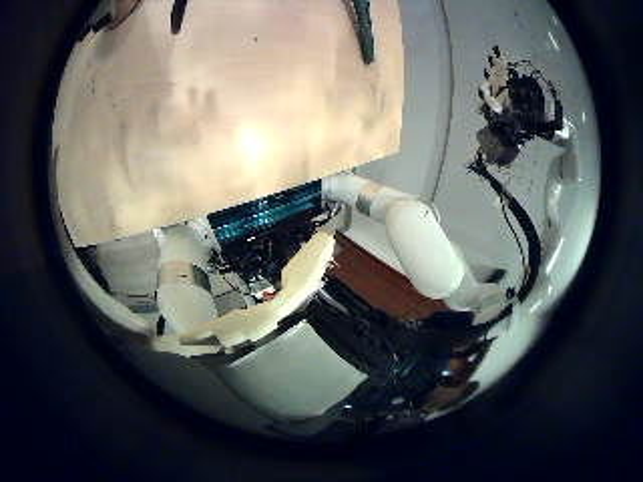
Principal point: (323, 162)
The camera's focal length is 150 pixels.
Query: Camera distance of the point at (258, 47)? Round it.
Result: Approximately 9 in.
Query: Depth to the point at (386, 45), please. Round it.
Result: Roughly 18 in from the viewpoint.
Query: Estimate depth: the point at (336, 89). Round it.
Result: Looks like 14 in.
Query: From this vantage point, how far off is the point at (187, 191)? Round it.
Result: I'd estimate 8 in.
Query: What's the distance from my viewpoint to the point at (382, 111)? Round it.
Result: It's about 20 in away.
Query: dist the point at (187, 191) to the point at (292, 209)? Round it.
Result: About 11 in, straight-line.
Query: Could you work out the distance between the point at (314, 139) and the point at (386, 45)? Round it.
Result: 19 in or so.
Query: Estimate the distance from the camera to the point at (314, 139). Round it.
Result: Maybe 14 in.
